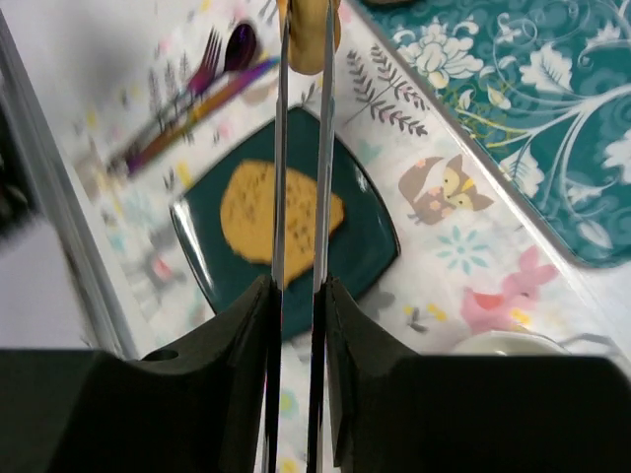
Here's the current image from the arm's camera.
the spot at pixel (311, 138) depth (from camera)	34.3 cm
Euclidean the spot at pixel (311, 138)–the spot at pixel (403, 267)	13.9 cm
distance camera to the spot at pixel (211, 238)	37.3 cm
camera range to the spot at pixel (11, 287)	48.3 cm
